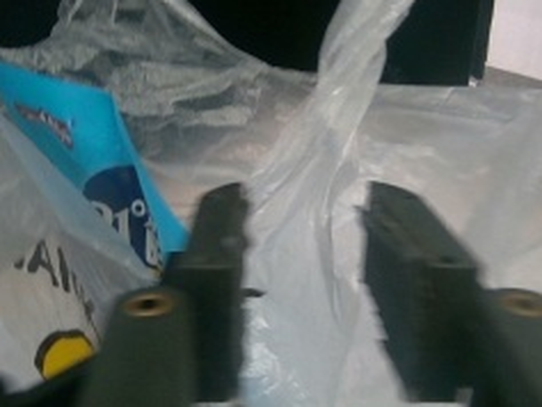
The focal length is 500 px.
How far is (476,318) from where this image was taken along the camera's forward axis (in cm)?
6.8

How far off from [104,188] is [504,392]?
0.594 feet

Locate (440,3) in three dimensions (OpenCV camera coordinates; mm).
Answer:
(437, -518, 1278)

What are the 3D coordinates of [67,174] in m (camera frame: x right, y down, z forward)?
(-0.088, -0.012, 0.213)

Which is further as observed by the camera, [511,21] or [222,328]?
[511,21]

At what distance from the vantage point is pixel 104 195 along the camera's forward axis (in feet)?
0.684

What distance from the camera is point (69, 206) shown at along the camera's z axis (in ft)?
0.694

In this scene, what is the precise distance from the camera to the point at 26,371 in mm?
392

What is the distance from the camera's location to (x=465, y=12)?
4.069 ft

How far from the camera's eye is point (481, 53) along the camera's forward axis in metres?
1.729

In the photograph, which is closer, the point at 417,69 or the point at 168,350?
the point at 168,350

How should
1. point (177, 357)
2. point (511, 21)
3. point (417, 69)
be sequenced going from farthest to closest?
point (511, 21), point (417, 69), point (177, 357)

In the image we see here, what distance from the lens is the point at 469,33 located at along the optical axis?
1265mm

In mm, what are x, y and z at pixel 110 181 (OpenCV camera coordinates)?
(-67, -9, 206)

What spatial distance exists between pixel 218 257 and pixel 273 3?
1336mm

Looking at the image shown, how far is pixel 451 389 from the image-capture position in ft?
0.251

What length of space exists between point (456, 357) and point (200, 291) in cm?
4.0

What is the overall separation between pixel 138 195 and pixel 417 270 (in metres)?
0.152

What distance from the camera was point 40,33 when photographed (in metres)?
1.024

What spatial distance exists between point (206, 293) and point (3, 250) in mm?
223

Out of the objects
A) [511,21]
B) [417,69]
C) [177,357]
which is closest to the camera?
[177,357]
